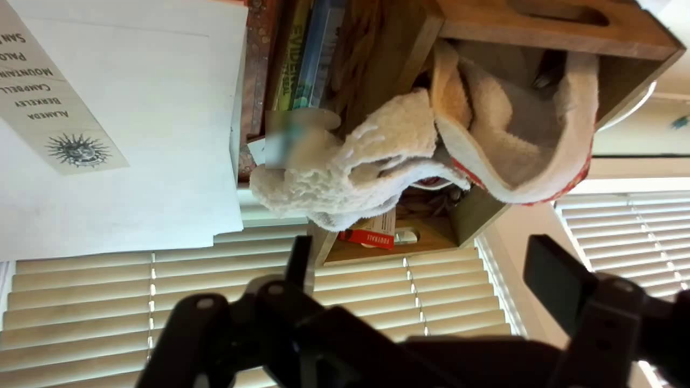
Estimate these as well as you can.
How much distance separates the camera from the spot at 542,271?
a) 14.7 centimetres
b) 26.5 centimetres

a

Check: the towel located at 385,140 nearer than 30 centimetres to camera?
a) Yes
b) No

a

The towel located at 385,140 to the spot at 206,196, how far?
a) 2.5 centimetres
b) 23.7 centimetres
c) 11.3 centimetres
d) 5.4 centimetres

b

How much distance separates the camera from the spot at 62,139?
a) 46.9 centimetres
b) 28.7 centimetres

b

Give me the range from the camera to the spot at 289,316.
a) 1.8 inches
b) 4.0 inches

b

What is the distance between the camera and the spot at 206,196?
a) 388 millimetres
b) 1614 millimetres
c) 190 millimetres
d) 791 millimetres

a

